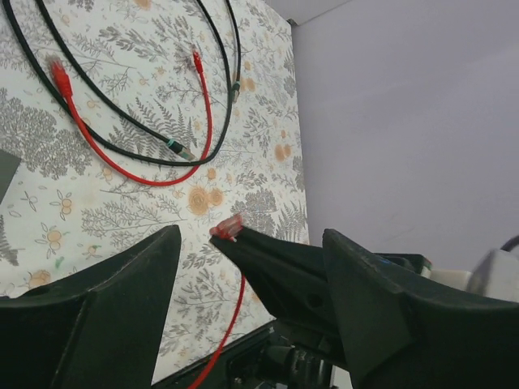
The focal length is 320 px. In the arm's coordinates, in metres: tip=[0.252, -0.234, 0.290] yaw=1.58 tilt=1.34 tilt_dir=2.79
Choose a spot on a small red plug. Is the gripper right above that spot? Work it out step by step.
Small red plug: pixel (60, 76)
Spot straight below the gripper: (15, 257)
Gap right in the image ≈ 0.002 m
Gap up in the image ≈ 0.188 m
Image right, in the arm's axes = (cos(yaw), sin(yaw)) = (cos(1.58), sin(1.58)) = (-0.009, 1.000)
Image up, in the arm's axes = (-sin(yaw), cos(yaw)) = (-1.000, -0.009)
Move = gap right × image right + gap up × image up = 0.002 × (-0.009, 1.000) + 0.188 × (-1.000, -0.009) = (-0.188, 0.000) m
Target = tip + move = (0.252, -0.234) + (-0.188, 0.000) = (0.064, -0.234) m
Distance to move = √((-0.188)² + 0.000²) = 0.188 m
Lined up (within 0.02 m)? 0.188 ≥ 0.02, so no
